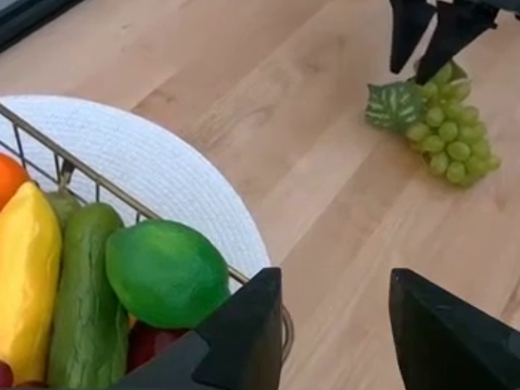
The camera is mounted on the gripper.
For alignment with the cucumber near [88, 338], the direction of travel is left.
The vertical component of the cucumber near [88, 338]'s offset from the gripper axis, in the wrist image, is 88 millimetres down.
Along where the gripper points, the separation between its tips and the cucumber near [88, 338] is 106 millimetres.
